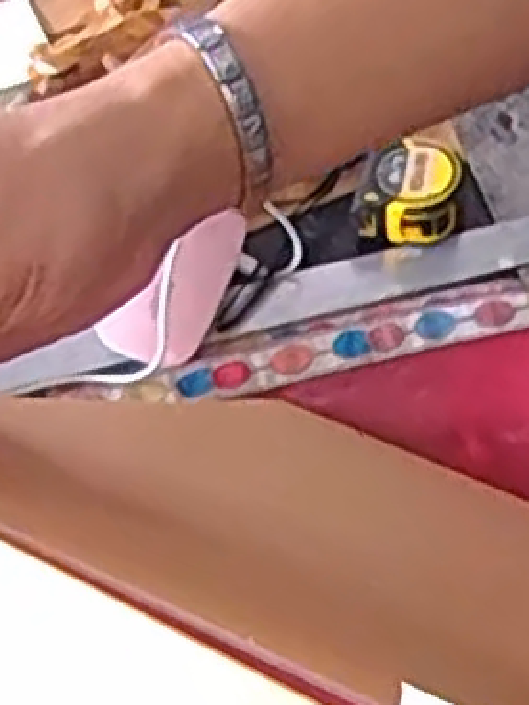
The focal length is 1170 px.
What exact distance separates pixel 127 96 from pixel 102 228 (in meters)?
0.038

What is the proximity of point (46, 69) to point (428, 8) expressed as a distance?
0.519 meters

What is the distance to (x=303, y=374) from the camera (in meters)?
0.693

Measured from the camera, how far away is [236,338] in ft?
2.334

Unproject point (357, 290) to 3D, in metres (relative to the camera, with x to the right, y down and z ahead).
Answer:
(0.058, -0.038, 0.737)

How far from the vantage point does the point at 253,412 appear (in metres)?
0.645

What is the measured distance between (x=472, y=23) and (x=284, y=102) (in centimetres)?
6.5

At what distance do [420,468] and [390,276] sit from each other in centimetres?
14.5

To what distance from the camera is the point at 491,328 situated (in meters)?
0.707

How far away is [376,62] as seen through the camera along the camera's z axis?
1.122ft

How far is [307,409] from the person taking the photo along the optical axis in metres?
0.675

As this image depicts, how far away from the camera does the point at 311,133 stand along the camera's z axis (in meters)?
0.343

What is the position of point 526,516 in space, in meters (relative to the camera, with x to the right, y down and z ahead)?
(0.143, 0.089, 0.626)

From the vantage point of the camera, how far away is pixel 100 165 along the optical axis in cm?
30.7

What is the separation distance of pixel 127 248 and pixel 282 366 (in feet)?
1.242

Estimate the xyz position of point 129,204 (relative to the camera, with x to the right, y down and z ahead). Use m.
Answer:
(-0.035, -0.038, 0.313)

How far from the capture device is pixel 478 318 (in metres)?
0.709

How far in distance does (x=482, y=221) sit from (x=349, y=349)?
0.451 ft
